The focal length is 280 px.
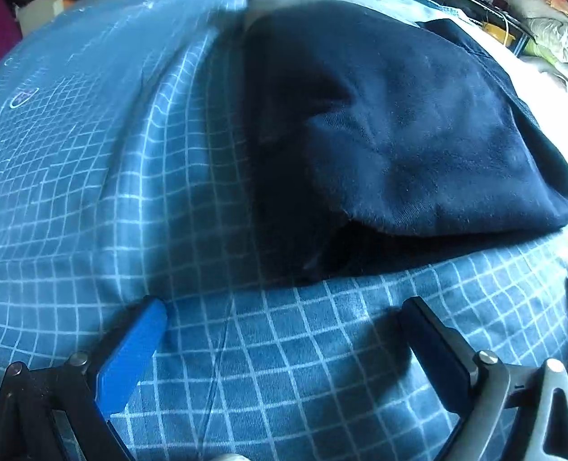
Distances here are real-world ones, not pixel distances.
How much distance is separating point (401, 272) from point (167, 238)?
9.5 cm

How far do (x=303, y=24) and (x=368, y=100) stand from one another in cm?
7.9

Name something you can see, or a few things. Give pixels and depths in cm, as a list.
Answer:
- blue grid-patterned bedsheet (61,200): 10.4 cm
- dark navy garment (413,135): 10.0 cm

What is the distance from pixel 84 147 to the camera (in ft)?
0.403

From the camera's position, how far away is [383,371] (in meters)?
0.087

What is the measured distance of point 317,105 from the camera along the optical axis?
0.325ft

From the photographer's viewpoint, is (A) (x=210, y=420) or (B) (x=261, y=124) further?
(B) (x=261, y=124)

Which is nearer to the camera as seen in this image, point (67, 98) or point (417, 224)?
point (417, 224)

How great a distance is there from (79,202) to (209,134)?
2.92 inches

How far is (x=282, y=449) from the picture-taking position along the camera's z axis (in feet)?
0.230

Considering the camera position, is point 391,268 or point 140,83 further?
point 140,83

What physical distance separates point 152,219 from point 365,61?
0.400ft

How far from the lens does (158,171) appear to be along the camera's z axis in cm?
11.8

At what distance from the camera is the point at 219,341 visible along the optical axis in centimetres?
8.9

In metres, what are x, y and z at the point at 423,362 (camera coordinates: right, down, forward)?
(0.048, 0.046, 0.080)

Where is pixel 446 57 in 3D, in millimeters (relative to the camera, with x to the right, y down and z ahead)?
(111, -117, 138)

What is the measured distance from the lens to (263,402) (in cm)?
7.9

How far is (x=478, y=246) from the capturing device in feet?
0.367
